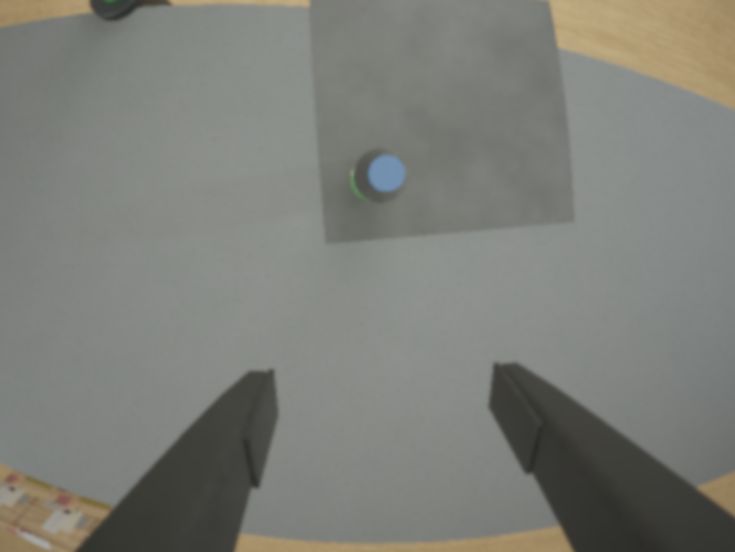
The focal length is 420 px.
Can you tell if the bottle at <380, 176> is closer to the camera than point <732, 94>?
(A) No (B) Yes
B
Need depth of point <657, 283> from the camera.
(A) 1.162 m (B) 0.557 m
B
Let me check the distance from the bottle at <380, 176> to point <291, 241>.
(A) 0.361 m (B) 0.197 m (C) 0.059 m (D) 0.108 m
B
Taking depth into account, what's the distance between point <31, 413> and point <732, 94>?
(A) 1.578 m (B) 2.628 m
B
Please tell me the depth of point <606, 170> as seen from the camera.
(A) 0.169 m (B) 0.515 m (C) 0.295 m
B
